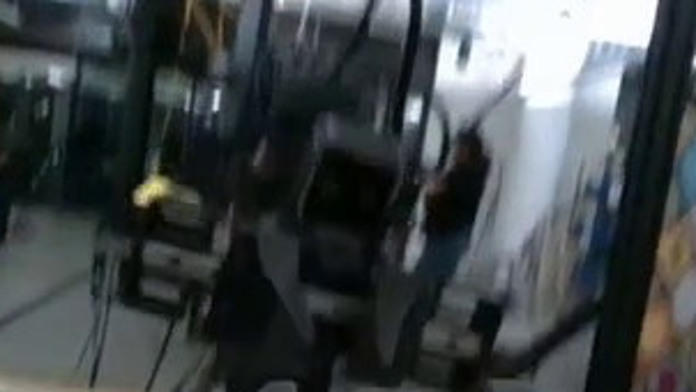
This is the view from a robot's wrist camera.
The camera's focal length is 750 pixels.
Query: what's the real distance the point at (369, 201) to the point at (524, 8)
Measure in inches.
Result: 168.6 in
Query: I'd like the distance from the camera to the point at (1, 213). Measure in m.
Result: 4.871 m
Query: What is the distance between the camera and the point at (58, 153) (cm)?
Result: 490.7 cm
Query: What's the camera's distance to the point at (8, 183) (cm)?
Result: 488.2 cm
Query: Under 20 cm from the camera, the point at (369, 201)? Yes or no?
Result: No
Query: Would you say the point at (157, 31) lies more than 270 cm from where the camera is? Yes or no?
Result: No
